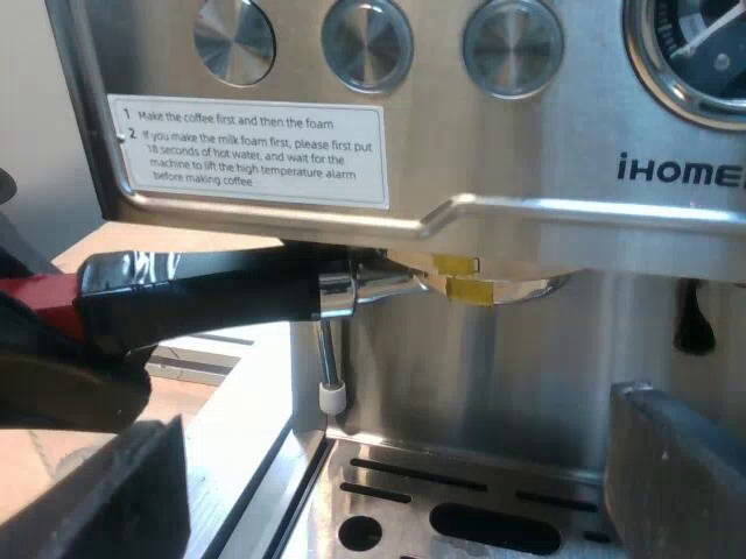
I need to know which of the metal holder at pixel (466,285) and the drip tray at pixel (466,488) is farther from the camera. The drip tray.
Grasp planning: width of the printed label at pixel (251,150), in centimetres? 2.5 cm.
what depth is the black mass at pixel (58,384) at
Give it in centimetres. 21.9 cm.
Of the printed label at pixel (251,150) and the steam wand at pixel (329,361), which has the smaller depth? The printed label.
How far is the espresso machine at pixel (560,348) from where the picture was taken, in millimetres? 306 mm.
